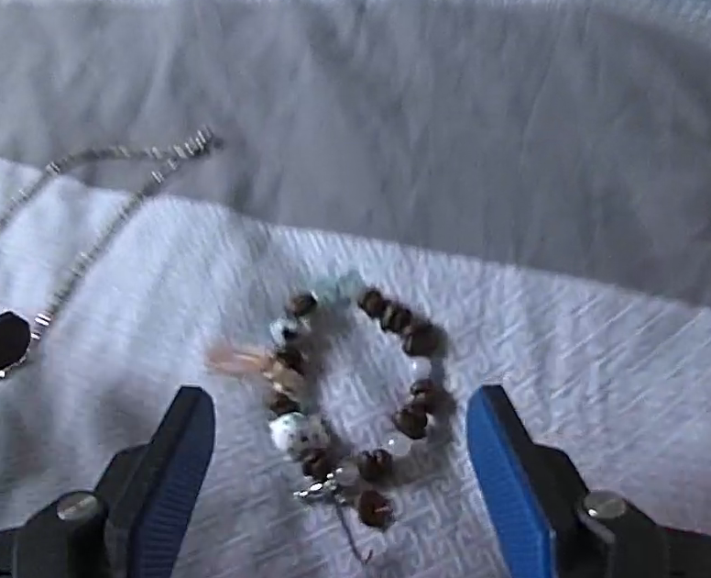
Work out how much farther the spot at pixel column 360, row 196 lies from the camera than the spot at pixel column 427, row 397 does. (Unit: centimetres) Round it. Answer in a sentence.
The camera's distance to the spot at pixel column 360, row 196 is greater than its distance to the spot at pixel column 427, row 397 by 4 centimetres.
What is the direct line distance between the spot at pixel column 360, row 196 and the spot at pixel column 230, row 189? (Unit: centimetres) Round it. Answer in a sentence.
The distance separating the spot at pixel column 360, row 196 and the spot at pixel column 230, row 189 is roughly 6 centimetres.
Does the spot at pixel column 230, row 189 or the spot at pixel column 553, row 222 sit farther from the camera? Answer in a sentence.
Between the spot at pixel column 230, row 189 and the spot at pixel column 553, row 222, the more distant from the lens is the spot at pixel column 230, row 189.
depth of the spot at pixel column 130, row 510
(Unit: centimetres) Round it. Answer in a sentence.
From the lens, the spot at pixel column 130, row 510 is about 8 centimetres away.
Find the depth of the spot at pixel column 347, row 262. (Unit: centimetres) Round it. Answer in a sentence.
From the viewpoint of this photo, the spot at pixel column 347, row 262 is 20 centimetres away.
Tell me the distance between the spot at pixel column 553, row 222 and the spot at pixel column 347, row 262. (Unit: centimetres) Round it. Answer in a sentence.
The spot at pixel column 553, row 222 and the spot at pixel column 347, row 262 are 8 centimetres apart.
Could you estimate how far the spot at pixel column 431, row 191 is from the camera? (Unit: centimetres) Round it. Answer in a sentence.
The spot at pixel column 431, row 191 appears at a camera distance of 21 centimetres.
How far is it from the spot at pixel column 130, row 510 over to the spot at pixel column 431, row 191? (Unit: centimetres) Round it. Answer in a sentence.
The distance separating the spot at pixel column 130, row 510 and the spot at pixel column 431, row 191 is roughly 16 centimetres.
